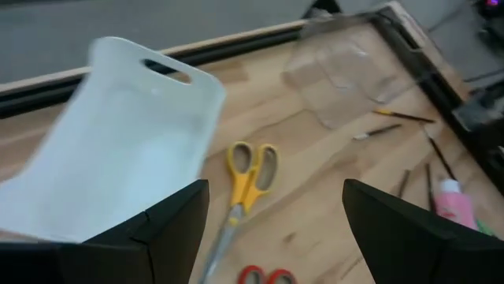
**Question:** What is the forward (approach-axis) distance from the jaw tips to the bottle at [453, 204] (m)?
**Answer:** 0.258 m.

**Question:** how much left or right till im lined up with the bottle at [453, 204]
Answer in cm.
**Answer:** 31.5 cm to the right.

